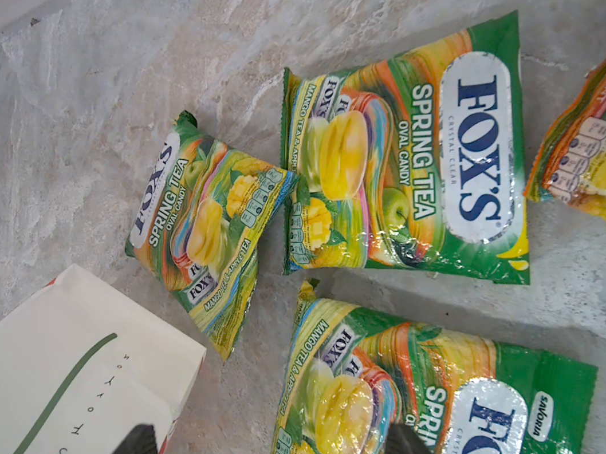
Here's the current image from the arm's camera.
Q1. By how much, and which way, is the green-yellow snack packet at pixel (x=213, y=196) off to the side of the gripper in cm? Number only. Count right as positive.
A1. -3.8

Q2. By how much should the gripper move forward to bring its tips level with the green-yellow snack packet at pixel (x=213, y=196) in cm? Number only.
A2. 20.7

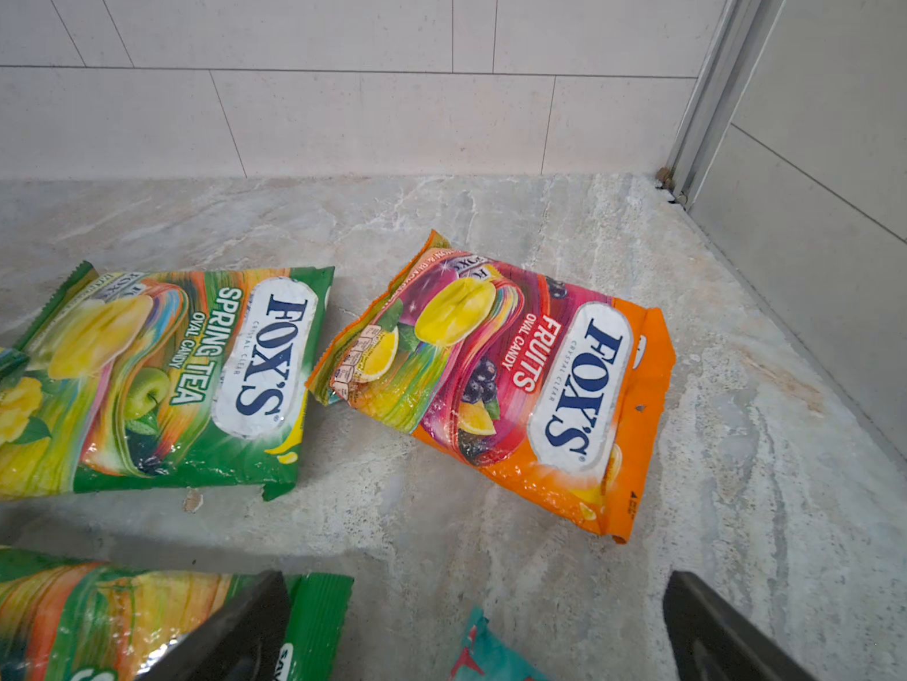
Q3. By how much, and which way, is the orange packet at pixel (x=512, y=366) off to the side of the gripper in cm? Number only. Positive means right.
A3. 2.2

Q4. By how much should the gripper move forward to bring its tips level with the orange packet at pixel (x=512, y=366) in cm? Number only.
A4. 10.4

